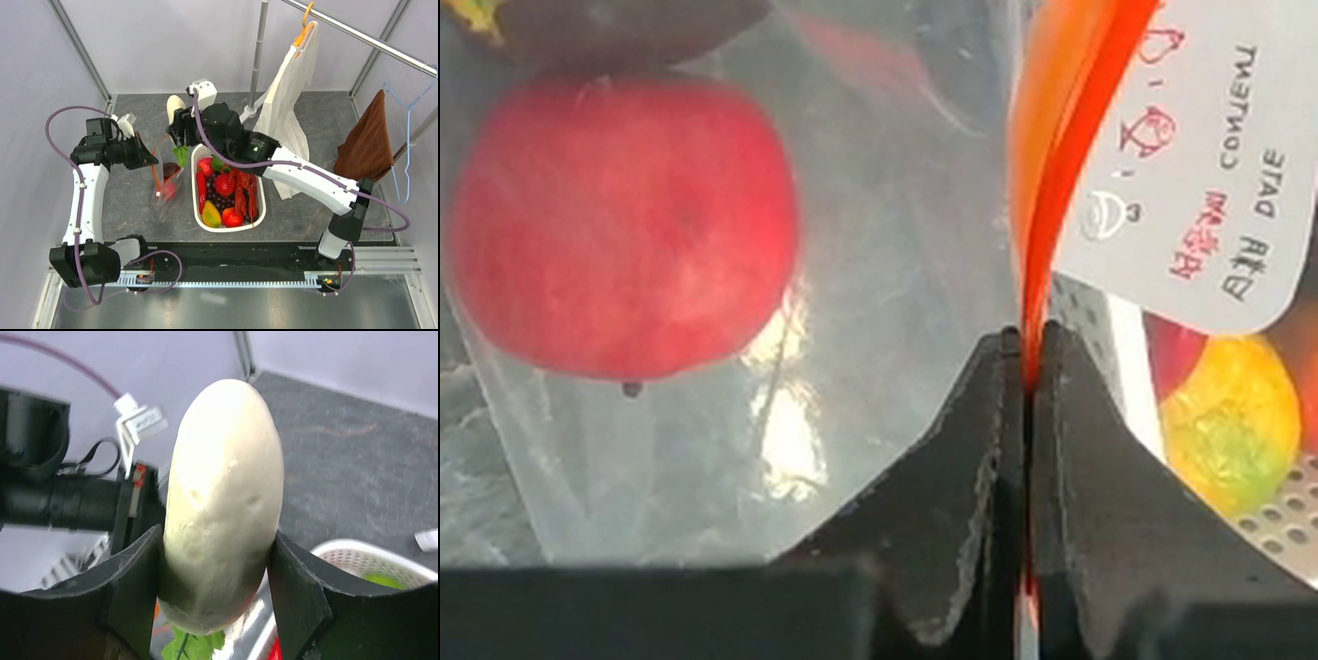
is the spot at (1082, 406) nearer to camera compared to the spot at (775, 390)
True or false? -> true
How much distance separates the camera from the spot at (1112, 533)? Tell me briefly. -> Maybe 8.7 centimeters.
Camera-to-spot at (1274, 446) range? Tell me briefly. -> 38.0 centimeters or so.
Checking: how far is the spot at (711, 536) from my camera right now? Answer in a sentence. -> Its depth is about 38.2 centimeters.
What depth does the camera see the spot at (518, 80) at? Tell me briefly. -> Somewhere near 31.5 centimeters.
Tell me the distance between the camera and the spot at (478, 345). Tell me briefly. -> 33.3 centimeters or so.
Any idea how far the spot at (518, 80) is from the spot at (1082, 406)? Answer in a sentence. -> It comes to 23.9 centimeters.
